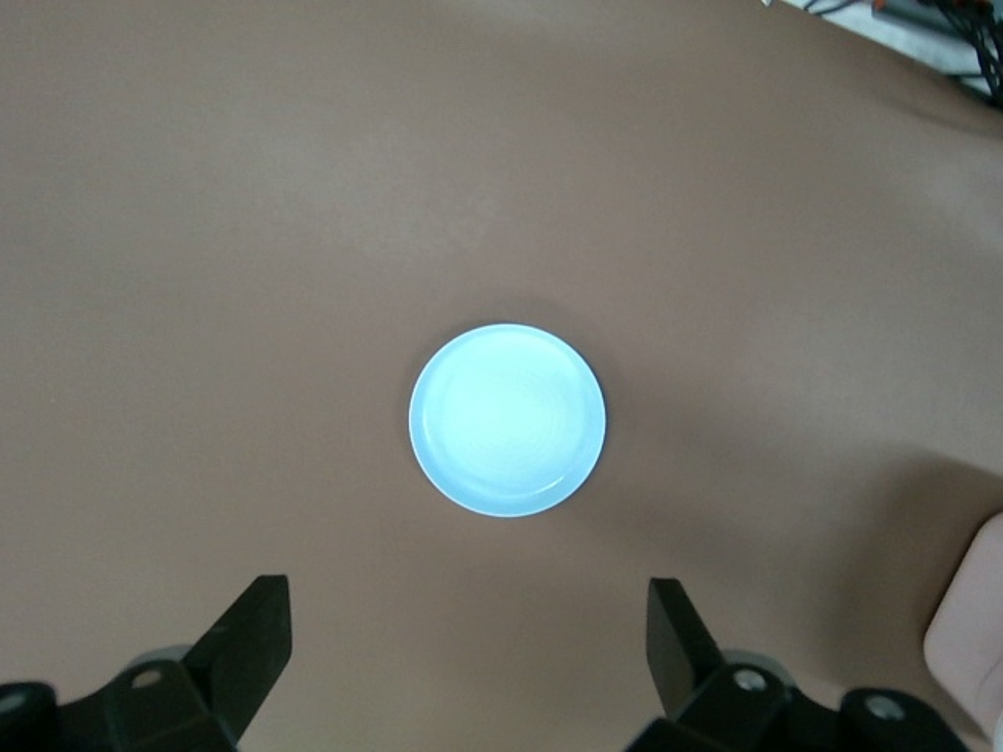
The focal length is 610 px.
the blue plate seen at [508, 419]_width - 188mm.
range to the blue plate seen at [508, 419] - 591mm.
